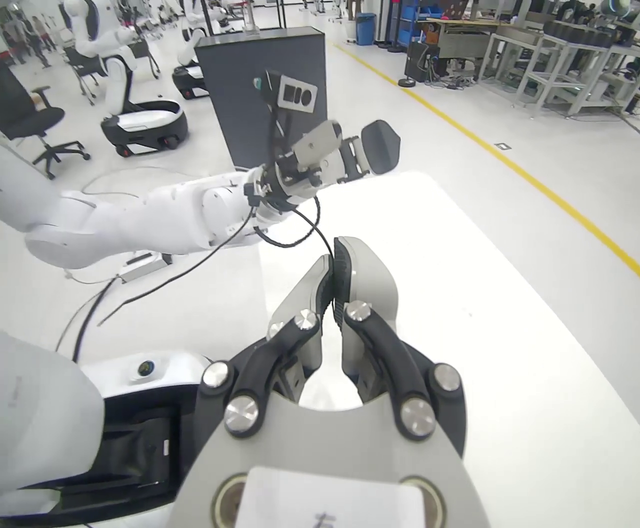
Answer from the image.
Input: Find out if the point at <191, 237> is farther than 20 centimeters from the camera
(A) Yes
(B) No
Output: (A)
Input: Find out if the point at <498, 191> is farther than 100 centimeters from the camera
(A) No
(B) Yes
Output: (B)
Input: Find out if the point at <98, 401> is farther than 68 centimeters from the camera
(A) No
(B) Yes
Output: (A)
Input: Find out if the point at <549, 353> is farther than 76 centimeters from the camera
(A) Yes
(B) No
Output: (B)
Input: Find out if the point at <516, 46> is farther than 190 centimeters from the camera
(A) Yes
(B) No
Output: (A)
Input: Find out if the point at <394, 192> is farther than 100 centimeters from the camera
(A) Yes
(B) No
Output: (B)
